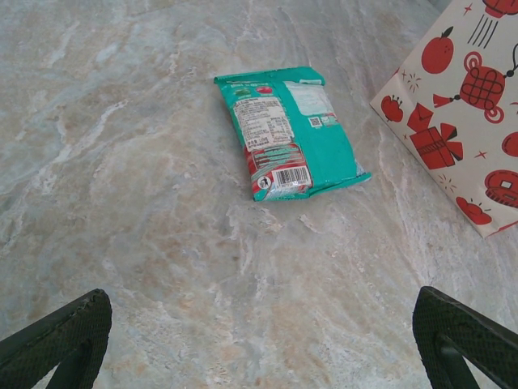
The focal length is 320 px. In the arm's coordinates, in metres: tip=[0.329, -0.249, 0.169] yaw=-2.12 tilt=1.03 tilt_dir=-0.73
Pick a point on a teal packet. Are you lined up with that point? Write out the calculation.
Teal packet: pixel (294, 141)
Spot straight below the gripper: (199, 347)
Offset right in the image ≈ 0.071 m
Offset up in the image ≈ 0.178 m
Image right, in the arm's axes = (cos(yaw), sin(yaw)) = (cos(-2.12), sin(-2.12)) = (-0.522, -0.853)
Image up, in the arm's axes = (-sin(yaw), cos(yaw)) = (0.853, -0.522)
Move = offset right · image right + offset up · image up = 0.071 · (-0.522, -0.853) + 0.178 · (0.853, -0.522) = (0.115, -0.153) m
Target = tip + move = (0.329, -0.249) + (0.115, -0.153) = (0.444, -0.402) m
Length of the move = √(0.115² + (-0.153)²) = 0.191 m
Lined up (within 0.02 m)? 0.191 ≥ 0.02, so no
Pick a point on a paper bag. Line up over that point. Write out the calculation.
Paper bag: pixel (448, 103)
Spot straight below the gripper: (199, 347)
Offset right in the image ≈ 0.213 m
Offset up in the image ≈ 0.211 m
Image right, in the arm's axes = (cos(yaw), sin(yaw)) = (cos(-2.12), sin(-2.12)) = (-0.522, -0.853)
Image up, in the arm's axes = (-sin(yaw), cos(yaw)) = (0.853, -0.522)
Move = offset right · image right + offset up · image up = 0.213 · (-0.522, -0.853) + 0.211 · (0.853, -0.522) = (0.069, -0.292) m
Target = tip + move = (0.329, -0.249) + (0.069, -0.292) = (0.398, -0.541) m
Length of the move = √(0.069² + (-0.292)²) = 0.300 m
Lined up before the move (within 0.02 m)? 0.300 ≥ 0.02, so no
